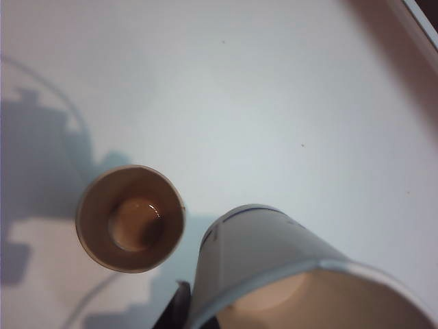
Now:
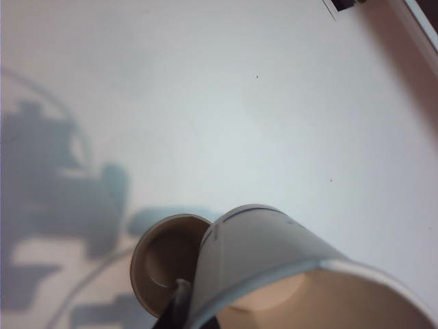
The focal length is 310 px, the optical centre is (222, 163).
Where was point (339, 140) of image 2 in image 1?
[308, 104]
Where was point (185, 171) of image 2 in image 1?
[147, 137]
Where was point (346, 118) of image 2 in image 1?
[316, 82]
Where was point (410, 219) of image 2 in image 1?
[385, 181]
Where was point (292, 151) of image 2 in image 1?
[259, 116]
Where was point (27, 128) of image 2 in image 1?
out of view
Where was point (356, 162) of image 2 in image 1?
[326, 125]
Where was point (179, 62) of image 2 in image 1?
[140, 28]
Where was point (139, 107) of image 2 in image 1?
[98, 73]
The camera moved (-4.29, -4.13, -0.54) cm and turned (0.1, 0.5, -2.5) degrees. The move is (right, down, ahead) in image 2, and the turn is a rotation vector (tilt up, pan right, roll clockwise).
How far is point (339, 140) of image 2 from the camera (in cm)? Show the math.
Same point in image 1: (308, 104)
Lens distortion: small
With the camera's turn undone = (308, 104) rotated by (-0.1, -0.5, 2.5) degrees = (308, 108)
Disparity in y = 108 - 140 = -32 px
Pixels from centre = 108 - 163 = -55 px
Depth = (focal length · move down - pixels from centre · move ahead) / disparity = (310 · (-4.13) - (-55) · (-0.54)) / (-32) = (-1280.3 - 29.7) / (-32) = -1310 / (-32) = 40.9 cm
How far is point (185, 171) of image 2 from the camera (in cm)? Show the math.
Same point in image 1: (147, 137)
Lens distortion: small
With the camera's turn undone = (147, 137) rotated by (-0.1, -0.5, 2.5) degrees = (145, 134)
Disparity in x = 145 - 185 = -40 px
Pixels from centre = 145 - 222 = -77 px
Depth = (focal length · move right - pixels from centre · move ahead) / disparity = (310 · (-4.29) - (-77) · (-0.54)) / (-40) = (-1329.9 - 41.58) / (-40) = -1371.48 / (-40) = 34.3 cm
